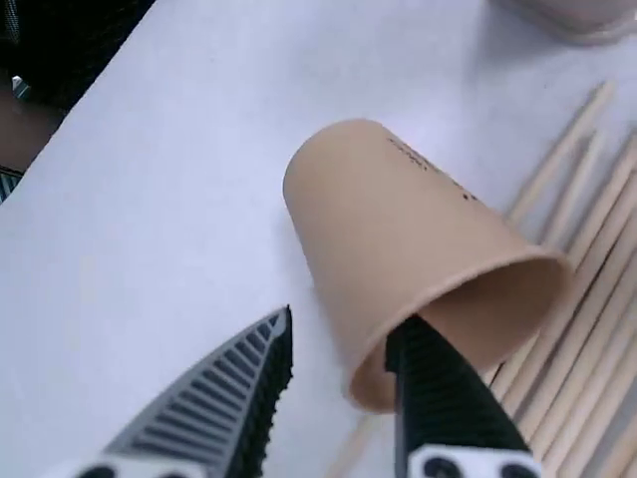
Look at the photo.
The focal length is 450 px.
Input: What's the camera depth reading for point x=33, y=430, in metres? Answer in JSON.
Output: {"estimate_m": 0.296}
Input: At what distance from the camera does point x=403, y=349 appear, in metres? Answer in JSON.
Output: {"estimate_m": 0.112}
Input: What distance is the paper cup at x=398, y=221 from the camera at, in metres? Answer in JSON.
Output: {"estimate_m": 0.127}
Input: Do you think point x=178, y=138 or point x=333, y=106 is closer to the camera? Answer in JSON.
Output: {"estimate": "point x=333, y=106"}
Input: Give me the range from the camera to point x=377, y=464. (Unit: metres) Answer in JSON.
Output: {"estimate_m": 0.183}
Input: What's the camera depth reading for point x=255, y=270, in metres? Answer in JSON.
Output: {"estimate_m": 0.231}
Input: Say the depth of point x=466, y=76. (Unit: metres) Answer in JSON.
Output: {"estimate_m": 0.194}
